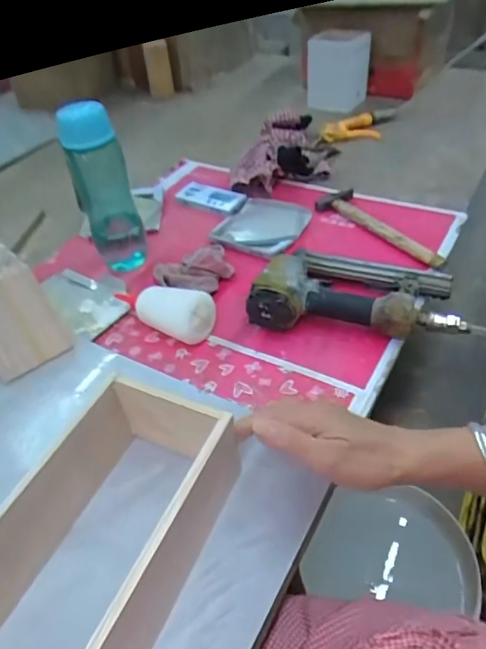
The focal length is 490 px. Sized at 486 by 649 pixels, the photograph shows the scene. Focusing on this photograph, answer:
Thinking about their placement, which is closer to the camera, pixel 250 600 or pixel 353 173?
pixel 250 600

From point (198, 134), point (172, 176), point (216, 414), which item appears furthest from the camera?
point (198, 134)

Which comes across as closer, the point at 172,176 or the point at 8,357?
the point at 8,357

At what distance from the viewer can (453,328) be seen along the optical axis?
0.558 m

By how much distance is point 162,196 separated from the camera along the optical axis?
91.0 centimetres

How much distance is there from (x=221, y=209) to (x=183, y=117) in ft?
1.831

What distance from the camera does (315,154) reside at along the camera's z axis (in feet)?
3.089

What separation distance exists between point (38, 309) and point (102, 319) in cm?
9.8

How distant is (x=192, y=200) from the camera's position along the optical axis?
86.2 centimetres

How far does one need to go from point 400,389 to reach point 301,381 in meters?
0.939

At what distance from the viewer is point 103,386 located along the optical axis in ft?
1.435

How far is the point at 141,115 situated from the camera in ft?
4.451

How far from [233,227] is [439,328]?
38.0 cm

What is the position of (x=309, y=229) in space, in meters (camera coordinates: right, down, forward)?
(0.110, -0.156, 0.801)

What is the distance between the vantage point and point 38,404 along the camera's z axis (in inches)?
21.22

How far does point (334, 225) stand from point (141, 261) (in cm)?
31.5

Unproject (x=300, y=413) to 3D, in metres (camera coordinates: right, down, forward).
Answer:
(0.046, 0.071, 0.388)

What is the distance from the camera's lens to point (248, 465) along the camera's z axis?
0.452 meters

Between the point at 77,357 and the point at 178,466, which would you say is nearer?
the point at 178,466

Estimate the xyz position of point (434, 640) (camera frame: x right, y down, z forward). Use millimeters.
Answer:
(150, 248, 381)

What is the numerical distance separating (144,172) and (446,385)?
3.509 ft

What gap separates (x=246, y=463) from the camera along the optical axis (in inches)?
17.87

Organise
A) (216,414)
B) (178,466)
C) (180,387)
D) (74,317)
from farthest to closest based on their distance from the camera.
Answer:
(74,317), (180,387), (178,466), (216,414)
